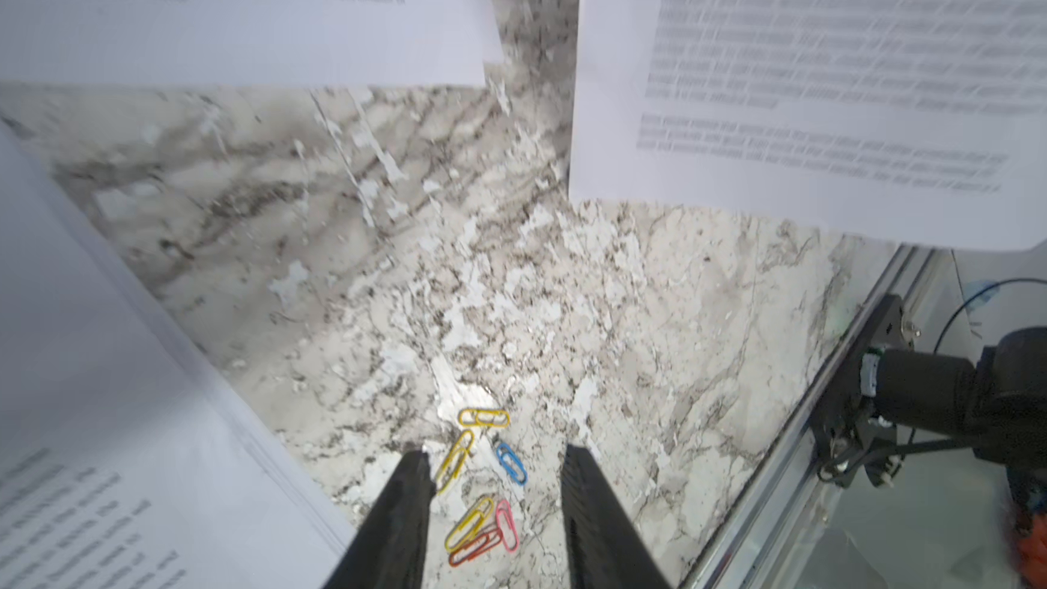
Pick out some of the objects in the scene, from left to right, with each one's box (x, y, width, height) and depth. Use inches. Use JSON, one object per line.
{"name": "yellow paper clip", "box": [434, 429, 41, 65], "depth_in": 7.3}
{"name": "yellow paper clip", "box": [445, 496, 50, 57], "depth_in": 7.4}
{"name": "red paper clip", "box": [449, 525, 53, 42], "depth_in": 7.6}
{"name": "yellow paper clip", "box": [458, 408, 52, 21], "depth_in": 7.8}
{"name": "blue paper clip", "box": [494, 439, 34, 47], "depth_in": 8.0}

